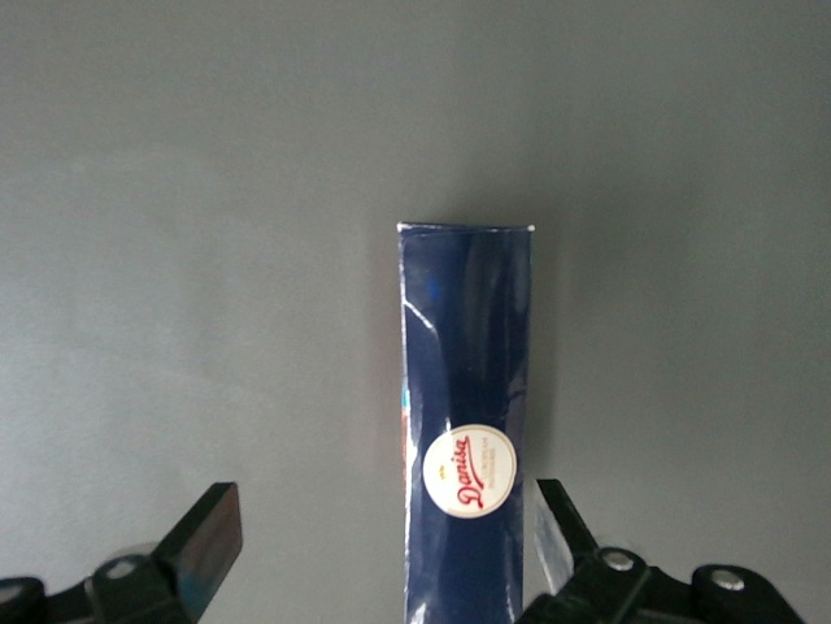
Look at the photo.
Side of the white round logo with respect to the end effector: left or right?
Relative to the end effector, the white round logo falls on the right.

